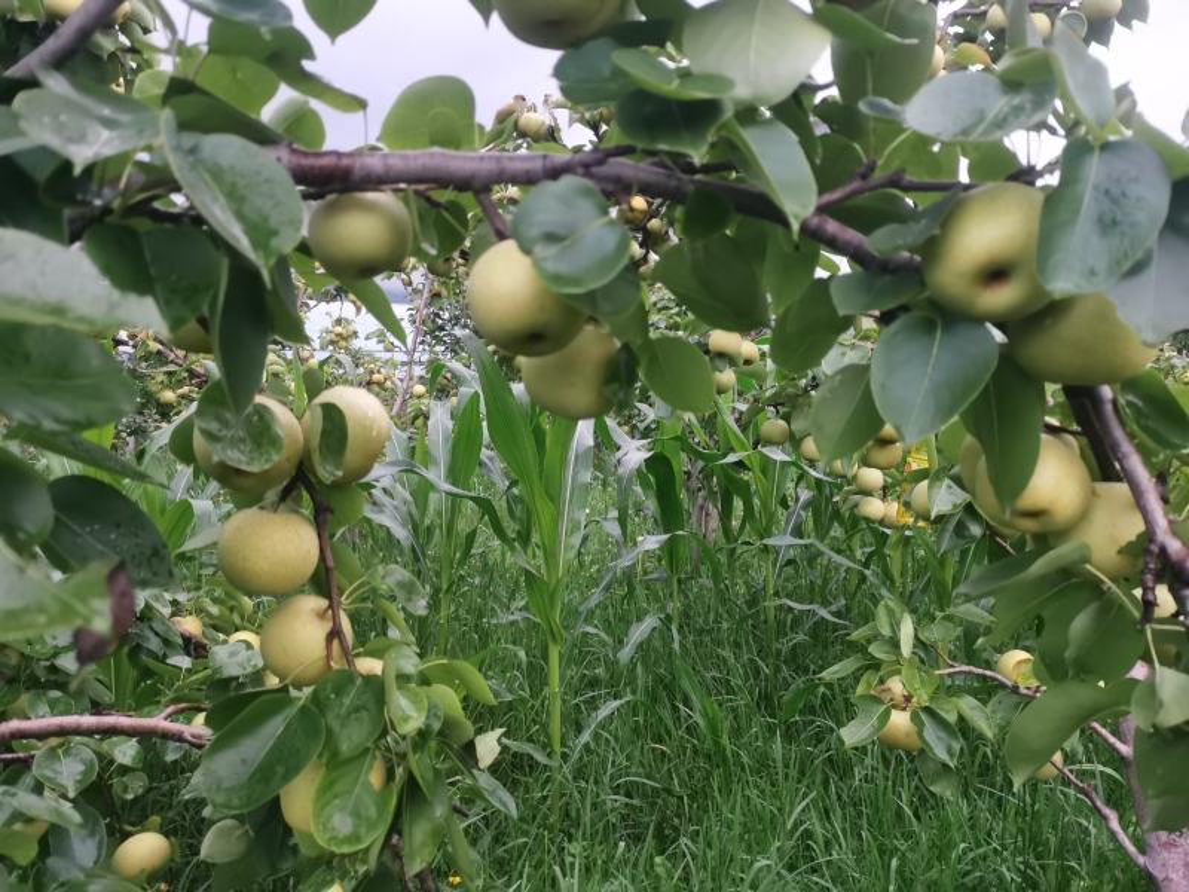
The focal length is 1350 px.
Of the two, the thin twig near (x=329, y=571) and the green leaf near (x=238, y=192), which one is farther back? The thin twig.
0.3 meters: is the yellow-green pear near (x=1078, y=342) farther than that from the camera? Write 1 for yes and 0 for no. 1
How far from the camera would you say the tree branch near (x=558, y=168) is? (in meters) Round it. About 0.74 meters.
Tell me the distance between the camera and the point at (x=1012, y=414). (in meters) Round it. About 0.76 meters.
